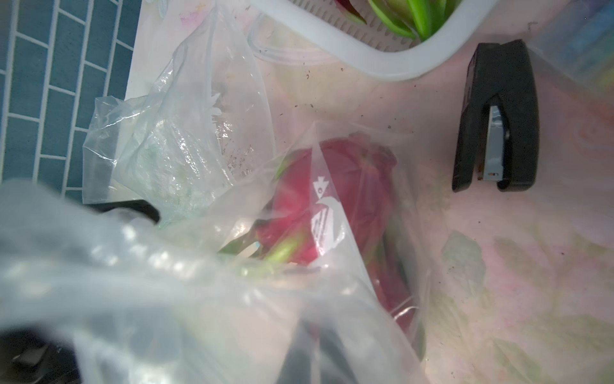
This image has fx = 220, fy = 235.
> Is the black stapler at <499, 117> positioned less than 310 mm from the arm's fingertips? (Y/N)
Y
> Would the jaws have to travel up or down in the wrist-cam image to be aimed directly at the white basket at <382, 53>?
up
> Is the white basket at <382, 53> found on the right side of the jaws from the camera's view? (Y/N)
Y
> how far forward along the approach axis is the white basket at <382, 53> relative to the finger tips
No need to be exact.
80 mm
